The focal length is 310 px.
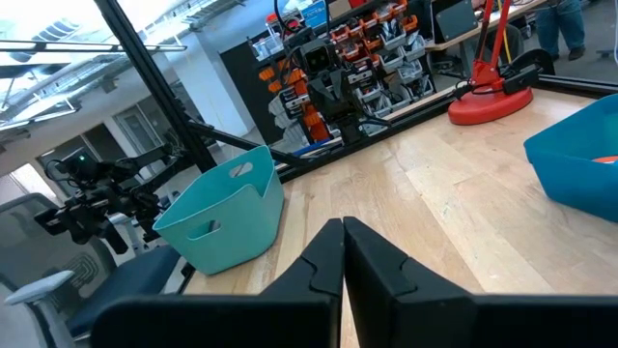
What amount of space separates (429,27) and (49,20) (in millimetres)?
4008

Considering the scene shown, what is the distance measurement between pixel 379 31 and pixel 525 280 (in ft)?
7.296

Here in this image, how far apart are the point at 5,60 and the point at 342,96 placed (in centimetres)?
487.1

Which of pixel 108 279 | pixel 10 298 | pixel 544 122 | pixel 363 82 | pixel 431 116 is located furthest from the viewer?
pixel 108 279

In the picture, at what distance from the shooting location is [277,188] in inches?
24.90

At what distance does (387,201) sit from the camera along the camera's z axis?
488 mm

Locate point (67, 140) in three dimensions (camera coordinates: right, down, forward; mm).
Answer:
(-3781, -560, 4806)

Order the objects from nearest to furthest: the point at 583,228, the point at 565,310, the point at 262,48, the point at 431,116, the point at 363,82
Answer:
the point at 565,310 → the point at 583,228 → the point at 363,82 → the point at 431,116 → the point at 262,48

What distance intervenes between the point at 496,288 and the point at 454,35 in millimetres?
2155

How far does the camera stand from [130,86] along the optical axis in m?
4.625

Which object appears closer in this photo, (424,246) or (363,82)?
(424,246)

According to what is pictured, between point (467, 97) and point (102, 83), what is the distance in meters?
5.359

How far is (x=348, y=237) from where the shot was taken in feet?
0.290

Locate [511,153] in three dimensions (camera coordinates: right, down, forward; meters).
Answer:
(0.290, -0.034, 0.449)

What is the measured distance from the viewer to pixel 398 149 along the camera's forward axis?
652mm

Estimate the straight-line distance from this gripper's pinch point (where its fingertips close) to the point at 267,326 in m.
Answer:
0.075

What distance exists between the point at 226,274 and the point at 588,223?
0.473 m

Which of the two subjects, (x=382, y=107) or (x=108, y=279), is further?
(x=382, y=107)

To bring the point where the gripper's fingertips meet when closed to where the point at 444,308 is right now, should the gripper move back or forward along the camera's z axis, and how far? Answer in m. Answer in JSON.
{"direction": "back", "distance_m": 0.069}

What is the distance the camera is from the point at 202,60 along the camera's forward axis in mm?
4765

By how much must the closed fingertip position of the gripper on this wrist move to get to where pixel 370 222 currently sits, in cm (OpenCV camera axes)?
(7.6, 4.9, 34.8)

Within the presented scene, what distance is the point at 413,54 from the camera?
215.0cm

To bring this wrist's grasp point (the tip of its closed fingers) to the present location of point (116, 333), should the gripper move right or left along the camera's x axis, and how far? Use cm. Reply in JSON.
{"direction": "left", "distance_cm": 3.3}

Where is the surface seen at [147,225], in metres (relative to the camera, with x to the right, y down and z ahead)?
(-0.444, 0.133, 0.845)

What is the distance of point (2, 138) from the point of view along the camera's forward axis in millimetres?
4577

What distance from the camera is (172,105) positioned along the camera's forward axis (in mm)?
718

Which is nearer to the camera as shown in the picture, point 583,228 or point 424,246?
point 583,228
